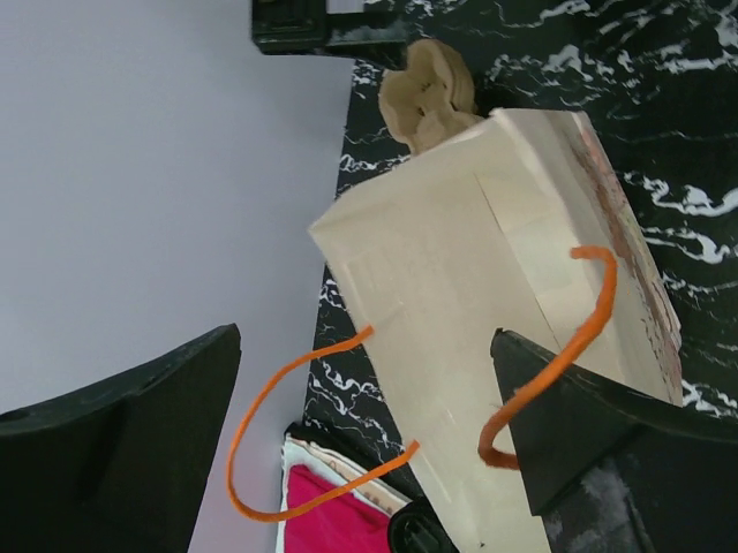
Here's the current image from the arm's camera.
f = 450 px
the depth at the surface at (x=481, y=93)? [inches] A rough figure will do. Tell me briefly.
Looking through the camera, the surface at (x=481, y=93) is about 21 inches away.
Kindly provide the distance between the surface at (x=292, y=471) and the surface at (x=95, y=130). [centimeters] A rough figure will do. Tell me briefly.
As the crow flies, the surface at (x=292, y=471) to the surface at (x=95, y=130) is 56 centimeters.
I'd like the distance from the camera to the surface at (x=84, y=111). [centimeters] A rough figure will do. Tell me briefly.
The surface at (x=84, y=111) is at a depth of 49 centimeters.
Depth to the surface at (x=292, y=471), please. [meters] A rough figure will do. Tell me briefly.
The surface at (x=292, y=471) is at a depth of 0.73 meters.
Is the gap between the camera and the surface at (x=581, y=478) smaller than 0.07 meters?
no
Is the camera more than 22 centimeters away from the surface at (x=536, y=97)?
yes
